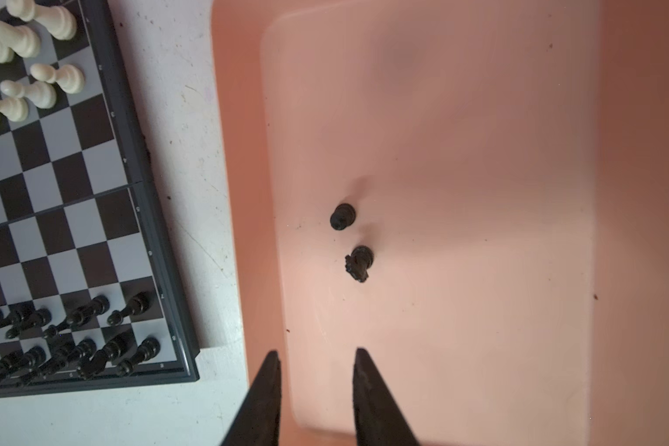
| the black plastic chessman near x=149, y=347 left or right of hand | left |
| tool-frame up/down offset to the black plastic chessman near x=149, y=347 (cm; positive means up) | -8.0 |
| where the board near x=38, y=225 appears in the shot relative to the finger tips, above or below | above |
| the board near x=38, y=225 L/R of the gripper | left |
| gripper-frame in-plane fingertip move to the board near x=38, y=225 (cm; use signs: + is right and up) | [-19.1, -2.1] |
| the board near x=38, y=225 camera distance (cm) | 20.7 |
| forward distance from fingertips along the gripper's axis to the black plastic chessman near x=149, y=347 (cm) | 7.0 |
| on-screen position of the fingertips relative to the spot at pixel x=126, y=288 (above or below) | below |
